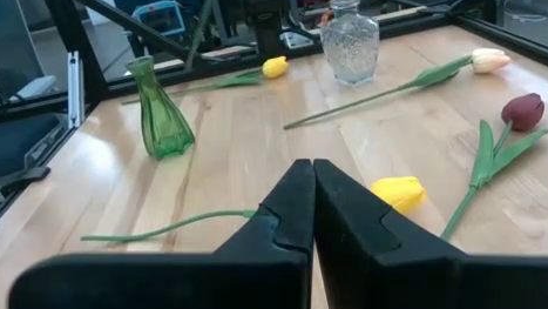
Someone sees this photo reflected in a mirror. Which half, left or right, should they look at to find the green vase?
right
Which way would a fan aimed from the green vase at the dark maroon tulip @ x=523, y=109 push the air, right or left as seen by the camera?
right
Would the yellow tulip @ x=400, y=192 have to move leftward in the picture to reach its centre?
yes
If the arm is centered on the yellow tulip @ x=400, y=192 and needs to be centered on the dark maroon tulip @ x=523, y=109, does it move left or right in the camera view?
right
